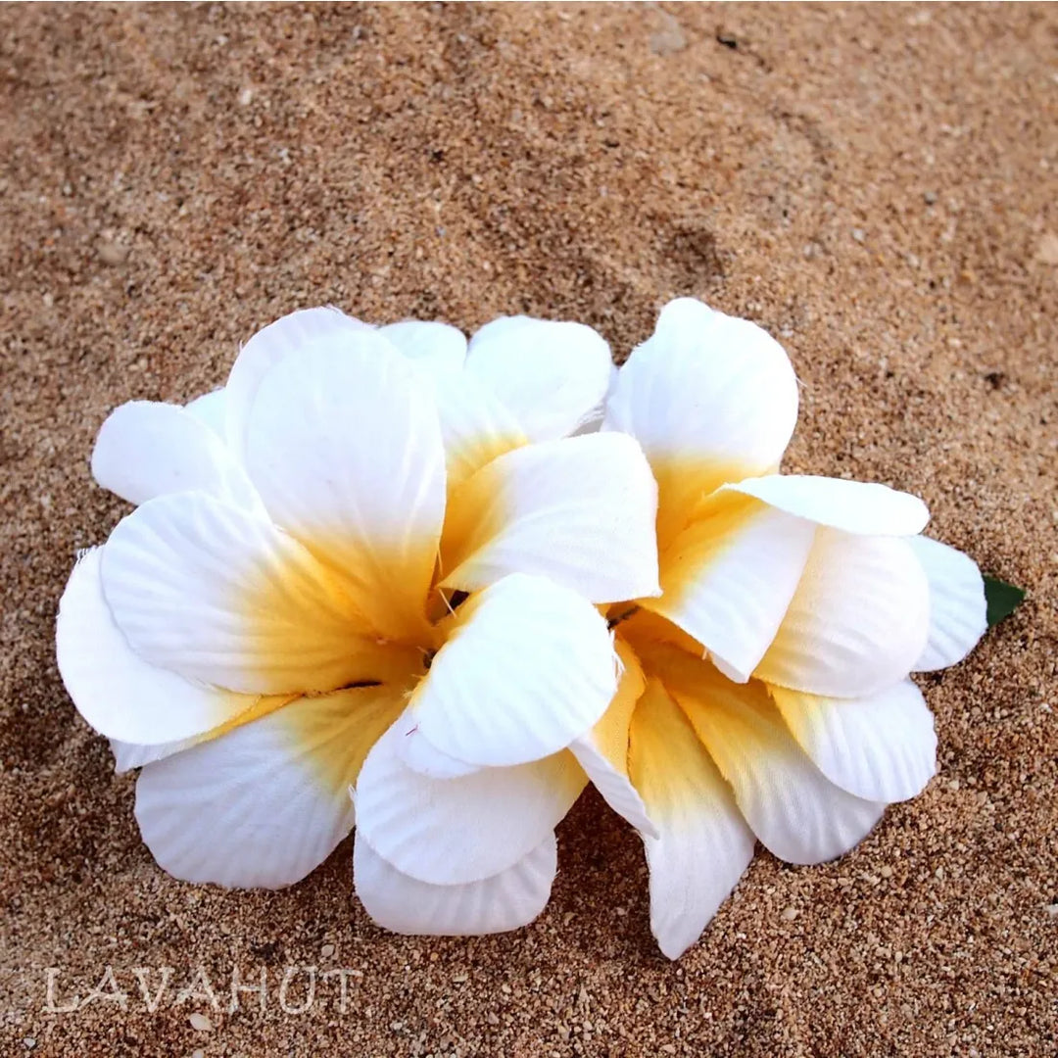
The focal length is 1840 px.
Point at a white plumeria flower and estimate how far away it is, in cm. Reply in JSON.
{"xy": [764, 627], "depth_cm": 25.7}
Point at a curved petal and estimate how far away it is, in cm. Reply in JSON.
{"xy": [235, 603], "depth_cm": 26.5}
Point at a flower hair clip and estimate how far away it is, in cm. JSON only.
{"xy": [502, 616], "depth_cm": 25.1}
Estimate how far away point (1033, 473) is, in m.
0.350
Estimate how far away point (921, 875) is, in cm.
30.3
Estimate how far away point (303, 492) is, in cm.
26.5
